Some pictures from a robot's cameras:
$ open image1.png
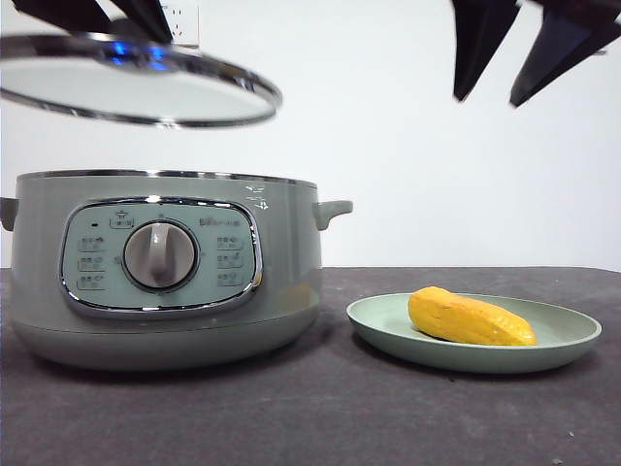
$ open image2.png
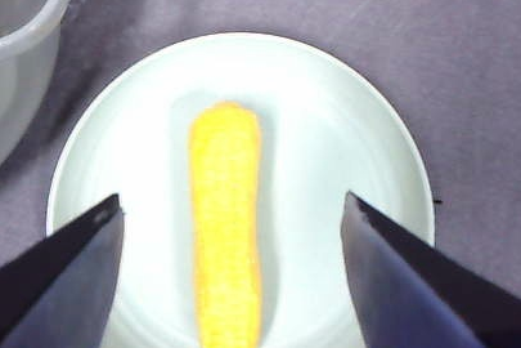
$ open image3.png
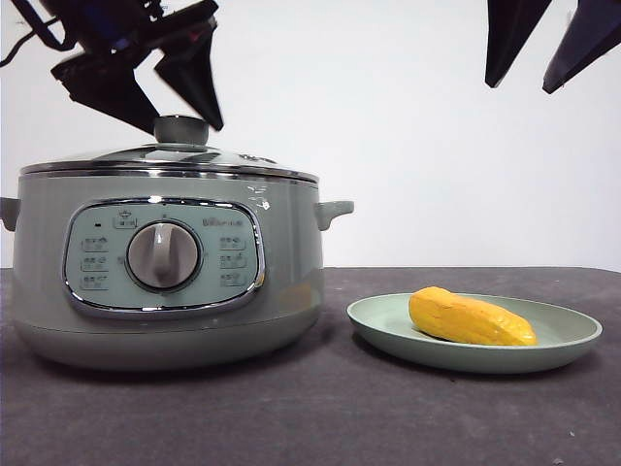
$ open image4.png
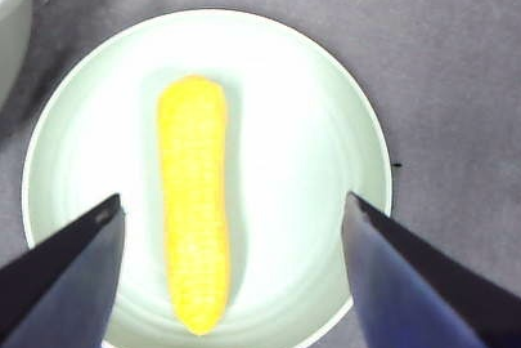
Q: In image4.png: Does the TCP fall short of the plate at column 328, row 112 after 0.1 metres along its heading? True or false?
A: true
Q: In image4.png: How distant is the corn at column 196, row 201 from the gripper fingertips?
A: 0.169 metres
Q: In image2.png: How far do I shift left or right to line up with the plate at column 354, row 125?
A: right by 0.069 metres
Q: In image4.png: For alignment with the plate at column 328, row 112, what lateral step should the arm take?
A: right by 0.056 metres
